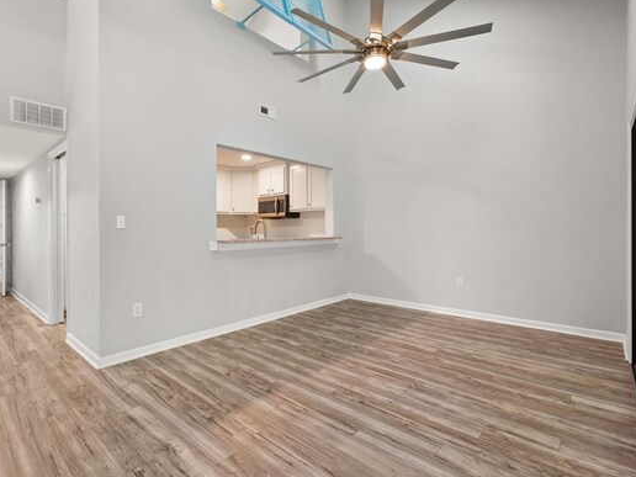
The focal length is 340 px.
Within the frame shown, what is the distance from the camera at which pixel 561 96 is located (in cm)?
398

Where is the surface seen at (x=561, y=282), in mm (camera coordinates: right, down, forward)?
(2771, 506, 4041)

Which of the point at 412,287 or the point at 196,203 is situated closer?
the point at 196,203

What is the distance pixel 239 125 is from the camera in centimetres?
393

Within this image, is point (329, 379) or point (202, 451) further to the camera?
point (329, 379)

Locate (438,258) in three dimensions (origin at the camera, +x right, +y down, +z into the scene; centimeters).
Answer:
(165, 27, 482)

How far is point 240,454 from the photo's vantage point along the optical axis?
5.81 feet

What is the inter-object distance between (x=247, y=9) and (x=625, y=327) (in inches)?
209

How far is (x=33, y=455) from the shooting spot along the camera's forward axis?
67.5 inches

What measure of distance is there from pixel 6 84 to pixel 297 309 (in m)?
3.92

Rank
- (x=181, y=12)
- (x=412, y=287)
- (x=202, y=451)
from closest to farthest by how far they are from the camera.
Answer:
1. (x=202, y=451)
2. (x=181, y=12)
3. (x=412, y=287)

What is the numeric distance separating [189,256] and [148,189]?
77cm

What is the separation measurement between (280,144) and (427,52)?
8.18 ft

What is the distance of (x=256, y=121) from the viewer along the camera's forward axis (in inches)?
163

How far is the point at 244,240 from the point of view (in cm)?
390

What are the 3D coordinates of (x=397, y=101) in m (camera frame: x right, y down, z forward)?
(1.16, -2.01, 5.07)

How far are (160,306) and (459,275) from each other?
3684 millimetres

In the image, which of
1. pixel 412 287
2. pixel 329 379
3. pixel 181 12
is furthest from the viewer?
pixel 412 287

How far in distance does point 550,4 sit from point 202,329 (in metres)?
5.34

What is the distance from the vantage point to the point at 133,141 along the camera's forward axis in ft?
9.88

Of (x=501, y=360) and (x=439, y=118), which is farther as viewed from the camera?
(x=439, y=118)

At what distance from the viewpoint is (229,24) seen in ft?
12.5

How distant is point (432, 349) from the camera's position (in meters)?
3.38
